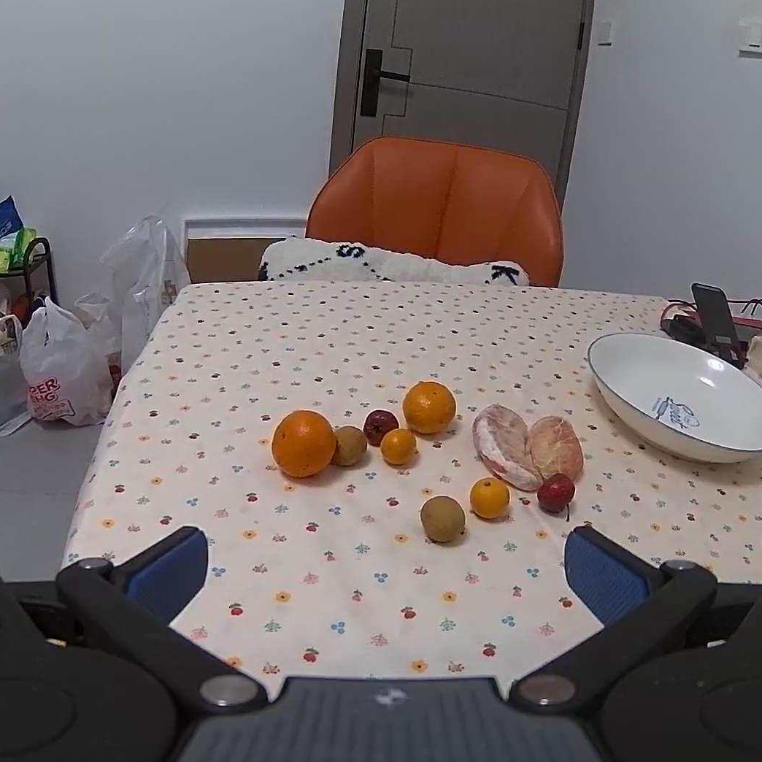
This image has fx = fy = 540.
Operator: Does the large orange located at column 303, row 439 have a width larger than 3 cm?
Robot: Yes.
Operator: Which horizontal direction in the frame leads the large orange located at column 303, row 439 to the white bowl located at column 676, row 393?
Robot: Right.
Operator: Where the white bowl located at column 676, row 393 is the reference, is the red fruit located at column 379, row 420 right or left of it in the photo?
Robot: Left.
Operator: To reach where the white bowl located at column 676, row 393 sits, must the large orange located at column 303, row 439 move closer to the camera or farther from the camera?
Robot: Farther.
